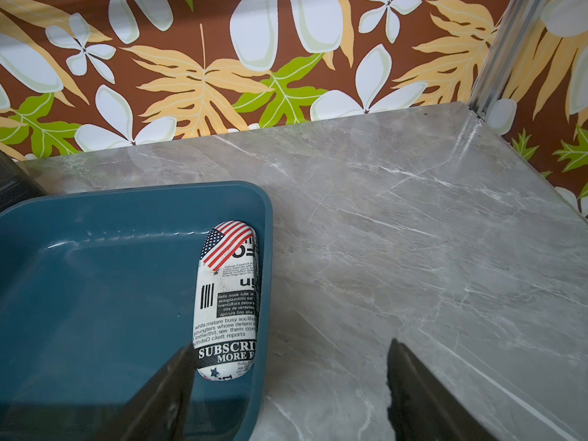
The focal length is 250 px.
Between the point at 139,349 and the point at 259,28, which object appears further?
the point at 259,28

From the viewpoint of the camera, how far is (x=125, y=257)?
1.040 ft

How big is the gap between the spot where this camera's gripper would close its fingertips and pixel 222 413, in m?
0.168

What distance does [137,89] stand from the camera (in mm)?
454

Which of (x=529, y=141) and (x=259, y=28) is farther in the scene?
(x=529, y=141)

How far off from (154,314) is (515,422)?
34.0 cm

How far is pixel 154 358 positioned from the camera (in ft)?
0.793

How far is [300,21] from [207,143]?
0.254 m

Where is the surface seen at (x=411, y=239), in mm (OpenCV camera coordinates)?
(145, 21, 312)

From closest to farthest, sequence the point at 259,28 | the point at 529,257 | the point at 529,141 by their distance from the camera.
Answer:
the point at 529,257
the point at 259,28
the point at 529,141

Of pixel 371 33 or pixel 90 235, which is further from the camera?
pixel 371 33

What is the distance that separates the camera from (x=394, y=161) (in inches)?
15.83

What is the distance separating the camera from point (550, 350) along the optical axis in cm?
23.0

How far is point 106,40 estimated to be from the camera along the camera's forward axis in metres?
0.396

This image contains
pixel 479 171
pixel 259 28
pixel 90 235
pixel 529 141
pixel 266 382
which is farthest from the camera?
pixel 529 141

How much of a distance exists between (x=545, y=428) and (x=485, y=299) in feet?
0.319

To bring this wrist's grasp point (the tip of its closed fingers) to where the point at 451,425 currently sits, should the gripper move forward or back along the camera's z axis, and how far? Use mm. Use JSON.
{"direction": "back", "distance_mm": 34}

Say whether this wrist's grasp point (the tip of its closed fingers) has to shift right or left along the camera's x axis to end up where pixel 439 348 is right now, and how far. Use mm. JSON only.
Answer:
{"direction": "right", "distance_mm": 138}

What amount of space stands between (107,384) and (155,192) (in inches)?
7.51

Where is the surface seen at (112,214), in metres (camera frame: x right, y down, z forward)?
(-0.238, -0.007, 0.316)

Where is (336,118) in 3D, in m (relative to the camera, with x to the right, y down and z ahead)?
(0.083, -0.188, 0.496)

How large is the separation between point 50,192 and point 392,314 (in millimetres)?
579

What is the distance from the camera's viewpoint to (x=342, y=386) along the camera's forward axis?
22.3 centimetres

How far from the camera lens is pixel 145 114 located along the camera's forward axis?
1.601 ft

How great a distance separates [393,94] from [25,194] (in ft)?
2.155

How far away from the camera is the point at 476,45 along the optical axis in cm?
45.5

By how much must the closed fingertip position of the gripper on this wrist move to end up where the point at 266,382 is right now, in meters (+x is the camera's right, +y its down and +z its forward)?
(-0.022, 0.089, 0.133)
